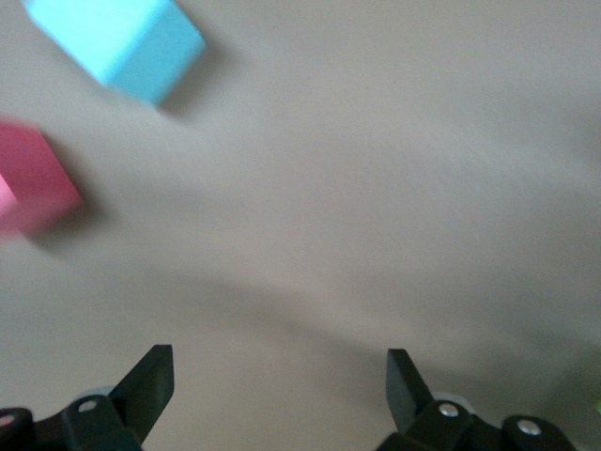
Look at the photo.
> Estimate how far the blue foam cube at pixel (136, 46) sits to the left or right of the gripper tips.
The horizontal offset in the image from the tool tip to the blue foam cube at pixel (136, 46) is 84 mm left.
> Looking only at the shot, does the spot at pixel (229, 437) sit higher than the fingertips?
No.
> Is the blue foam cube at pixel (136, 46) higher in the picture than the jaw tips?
Yes.
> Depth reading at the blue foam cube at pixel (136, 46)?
From the lens, the blue foam cube at pixel (136, 46) is about 204 mm away.
